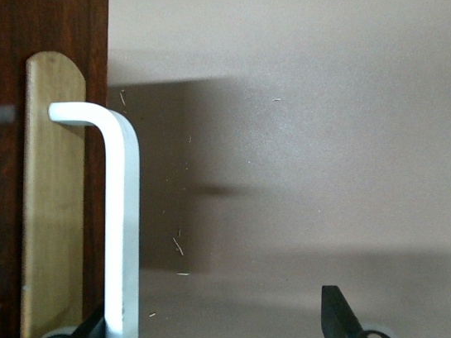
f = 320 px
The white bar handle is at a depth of 11.5 centimeters.
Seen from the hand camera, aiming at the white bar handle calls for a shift up.
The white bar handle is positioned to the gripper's left.
